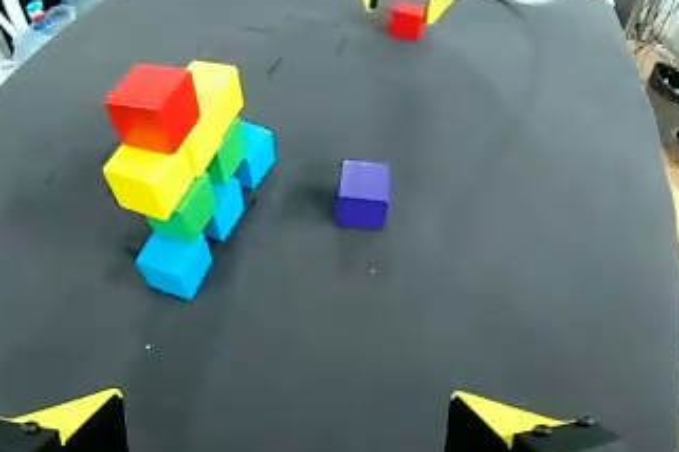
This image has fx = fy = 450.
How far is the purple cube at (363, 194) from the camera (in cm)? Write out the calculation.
Physical size ≈ 4.2 cm
Opposite edges: (359, 229), (367, 162)
Size in pixels = √((367 - 359)² + (229 - 162)²) = 67 px
Distance from the camera = focal length · physical size / size in pixels = 450 · 4.2 / 67 = 28.2 cm
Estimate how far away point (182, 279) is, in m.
0.24
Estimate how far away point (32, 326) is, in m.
0.25
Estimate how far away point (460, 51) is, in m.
0.40
